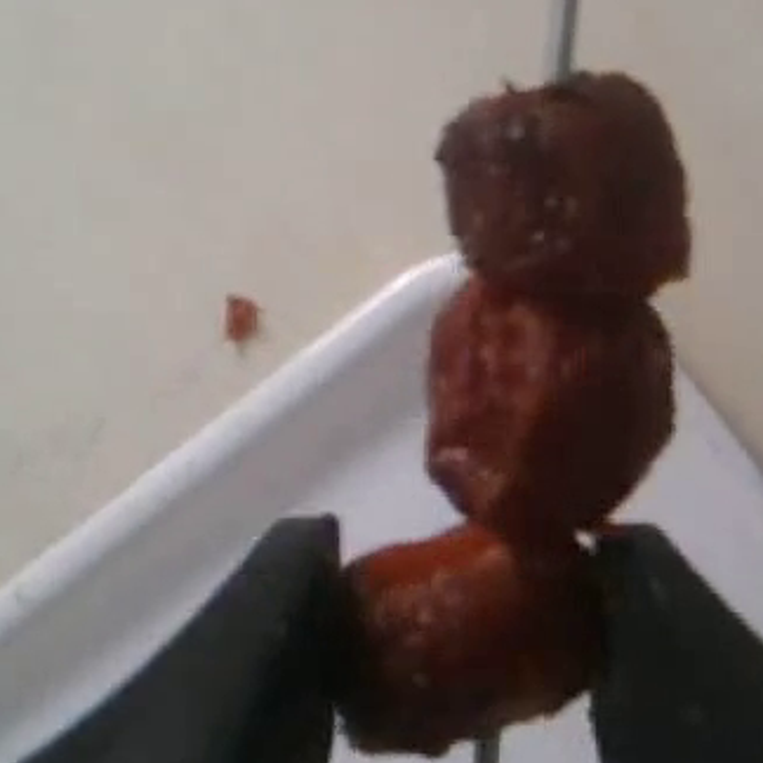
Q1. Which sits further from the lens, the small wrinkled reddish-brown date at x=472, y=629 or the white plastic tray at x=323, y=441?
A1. The white plastic tray.

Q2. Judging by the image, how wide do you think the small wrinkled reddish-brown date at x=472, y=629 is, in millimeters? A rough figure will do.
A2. 24 mm.

